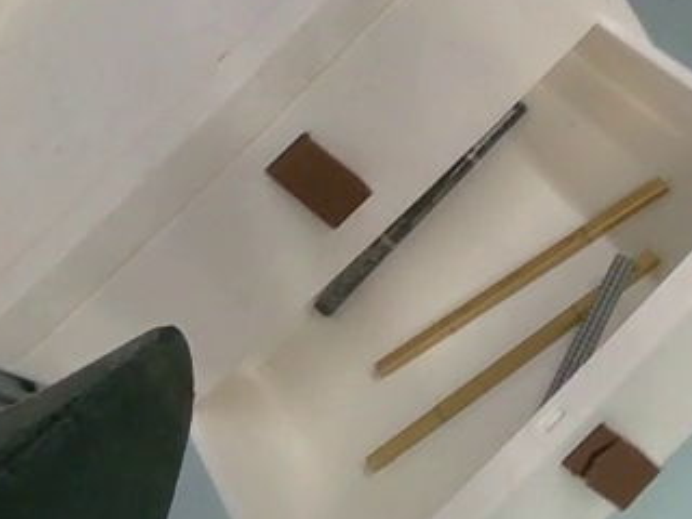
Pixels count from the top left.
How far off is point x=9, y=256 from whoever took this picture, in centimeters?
36.0 cm, roughly.
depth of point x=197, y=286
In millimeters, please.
Around 354 mm.
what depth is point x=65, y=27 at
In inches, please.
Maybe 16.4 in.
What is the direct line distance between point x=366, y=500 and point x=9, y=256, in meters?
~0.176 m
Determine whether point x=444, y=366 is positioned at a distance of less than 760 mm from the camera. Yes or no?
yes
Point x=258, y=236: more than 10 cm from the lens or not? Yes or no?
yes
